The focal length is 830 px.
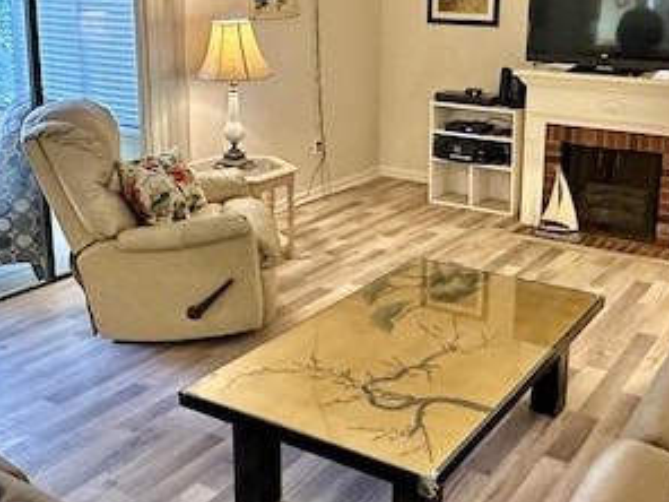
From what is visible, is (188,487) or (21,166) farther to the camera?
(21,166)

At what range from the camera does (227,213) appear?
368cm

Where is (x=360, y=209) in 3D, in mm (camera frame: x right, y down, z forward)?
(191, -295, 5711)

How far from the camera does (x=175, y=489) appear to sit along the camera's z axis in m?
2.73

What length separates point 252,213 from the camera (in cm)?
390

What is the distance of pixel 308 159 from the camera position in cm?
581

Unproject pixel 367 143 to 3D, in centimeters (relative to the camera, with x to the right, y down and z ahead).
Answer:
(26, -83, 635)

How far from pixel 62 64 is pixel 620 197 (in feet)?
10.9

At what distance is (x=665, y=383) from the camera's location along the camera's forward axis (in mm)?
2203

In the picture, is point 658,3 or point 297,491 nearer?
point 297,491

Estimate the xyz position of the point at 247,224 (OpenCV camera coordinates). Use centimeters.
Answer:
(-36, -12, 361)

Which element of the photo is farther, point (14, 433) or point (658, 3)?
point (658, 3)

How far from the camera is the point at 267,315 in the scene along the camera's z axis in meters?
3.86

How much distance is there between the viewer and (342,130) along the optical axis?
6.05 meters

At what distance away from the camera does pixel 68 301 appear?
4.24 meters

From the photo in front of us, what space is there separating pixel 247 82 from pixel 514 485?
10.2 feet

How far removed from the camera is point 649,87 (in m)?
4.55

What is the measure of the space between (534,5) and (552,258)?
165 cm

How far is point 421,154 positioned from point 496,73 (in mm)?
913

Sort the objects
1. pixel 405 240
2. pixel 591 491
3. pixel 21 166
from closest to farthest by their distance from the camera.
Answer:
pixel 591 491, pixel 21 166, pixel 405 240

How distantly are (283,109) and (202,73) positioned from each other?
3.27 ft

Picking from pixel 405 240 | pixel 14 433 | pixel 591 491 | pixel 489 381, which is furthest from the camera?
pixel 405 240

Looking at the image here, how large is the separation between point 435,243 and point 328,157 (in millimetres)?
1350
